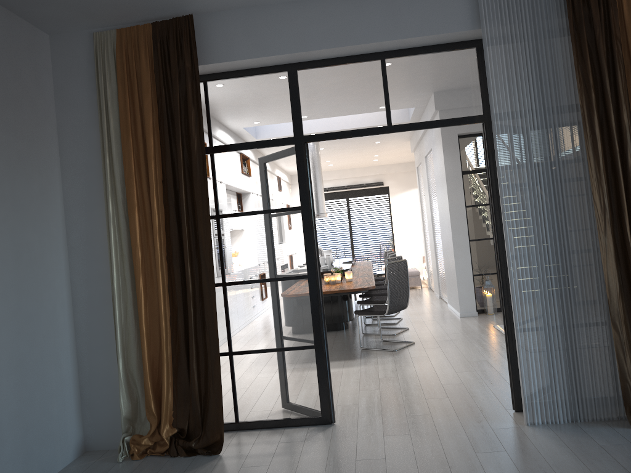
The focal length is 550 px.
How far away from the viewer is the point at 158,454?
147 inches

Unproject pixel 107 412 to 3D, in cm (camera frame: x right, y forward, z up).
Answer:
(-151, 397, -139)

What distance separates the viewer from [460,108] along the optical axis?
3.99 meters

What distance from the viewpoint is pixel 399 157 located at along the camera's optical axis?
15.2 m

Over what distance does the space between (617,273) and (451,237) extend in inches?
184

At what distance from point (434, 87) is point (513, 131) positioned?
0.67m

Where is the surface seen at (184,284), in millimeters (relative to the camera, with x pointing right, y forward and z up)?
(-920, 3838, -440)

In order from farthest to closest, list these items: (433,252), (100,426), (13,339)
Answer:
(433,252), (100,426), (13,339)

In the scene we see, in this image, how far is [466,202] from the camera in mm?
8247

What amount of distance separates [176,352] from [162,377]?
0.62ft

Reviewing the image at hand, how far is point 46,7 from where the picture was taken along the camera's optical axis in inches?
142

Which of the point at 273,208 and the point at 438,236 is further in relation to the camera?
the point at 438,236

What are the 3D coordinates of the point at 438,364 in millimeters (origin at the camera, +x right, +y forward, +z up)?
(1228, 5459, -1421)

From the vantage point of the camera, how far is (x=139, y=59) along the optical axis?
395cm

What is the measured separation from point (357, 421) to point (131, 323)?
5.87ft

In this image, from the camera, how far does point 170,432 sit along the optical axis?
3753 mm

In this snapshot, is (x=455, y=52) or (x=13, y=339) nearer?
(x=13, y=339)

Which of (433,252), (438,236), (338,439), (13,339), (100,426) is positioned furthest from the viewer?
(433,252)

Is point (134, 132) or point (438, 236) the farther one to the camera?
point (438, 236)

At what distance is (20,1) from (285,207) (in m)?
2.20

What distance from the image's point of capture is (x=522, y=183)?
144 inches

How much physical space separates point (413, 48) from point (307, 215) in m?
1.46

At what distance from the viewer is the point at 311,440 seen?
148 inches
